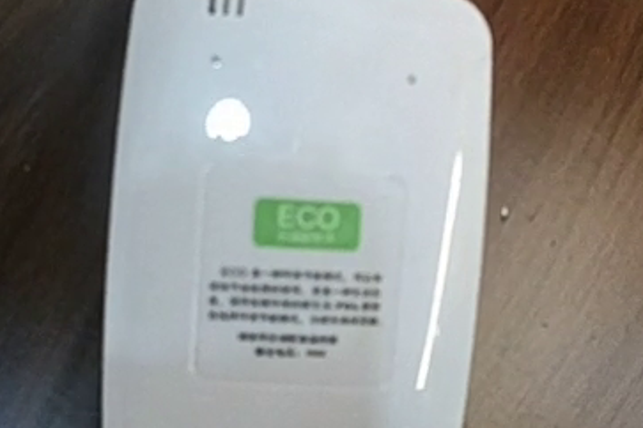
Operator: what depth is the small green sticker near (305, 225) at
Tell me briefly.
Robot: Along the camera's viewing axis, the small green sticker near (305, 225) is 81 millimeters out.
